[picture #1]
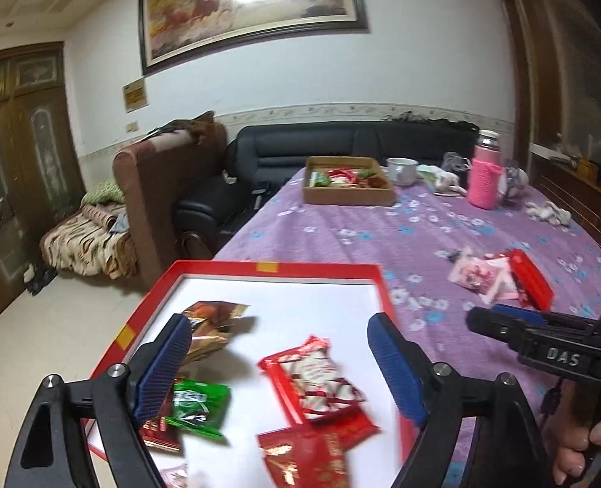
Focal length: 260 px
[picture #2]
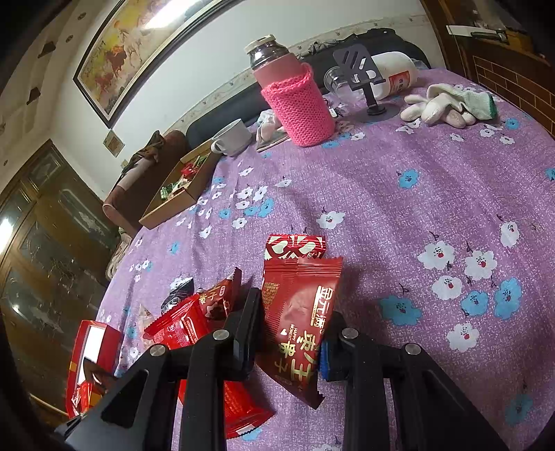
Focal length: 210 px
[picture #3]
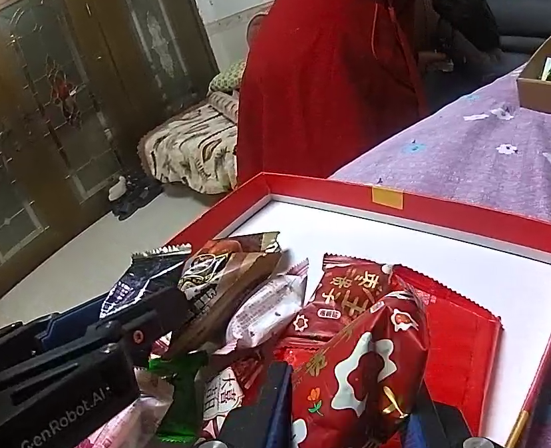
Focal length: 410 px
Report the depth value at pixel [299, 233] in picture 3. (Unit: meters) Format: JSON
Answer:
{"result_m": 0.31}
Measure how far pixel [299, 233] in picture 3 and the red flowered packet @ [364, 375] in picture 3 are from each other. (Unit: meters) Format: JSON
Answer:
{"result_m": 0.22}
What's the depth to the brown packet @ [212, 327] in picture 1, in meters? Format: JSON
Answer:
{"result_m": 0.20}
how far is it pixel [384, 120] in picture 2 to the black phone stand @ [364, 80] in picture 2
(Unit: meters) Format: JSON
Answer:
{"result_m": 0.07}
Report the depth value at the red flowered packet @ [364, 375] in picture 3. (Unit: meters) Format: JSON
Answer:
{"result_m": 0.09}
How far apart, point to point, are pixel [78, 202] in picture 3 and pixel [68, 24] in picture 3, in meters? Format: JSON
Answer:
{"result_m": 1.30}
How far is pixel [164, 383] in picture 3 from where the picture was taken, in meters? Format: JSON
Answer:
{"result_m": 0.18}
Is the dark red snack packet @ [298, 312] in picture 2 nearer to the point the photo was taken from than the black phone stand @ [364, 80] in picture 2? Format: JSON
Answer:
{"result": true}
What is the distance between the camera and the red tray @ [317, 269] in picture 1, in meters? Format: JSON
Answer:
{"result_m": 0.30}
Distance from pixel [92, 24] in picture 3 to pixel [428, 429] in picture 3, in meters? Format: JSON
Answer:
{"result_m": 3.20}
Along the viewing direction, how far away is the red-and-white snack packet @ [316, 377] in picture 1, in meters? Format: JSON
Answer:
{"result_m": 0.16}
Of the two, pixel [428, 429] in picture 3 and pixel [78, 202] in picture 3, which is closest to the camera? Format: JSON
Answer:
{"result": "pixel [428, 429] in picture 3"}
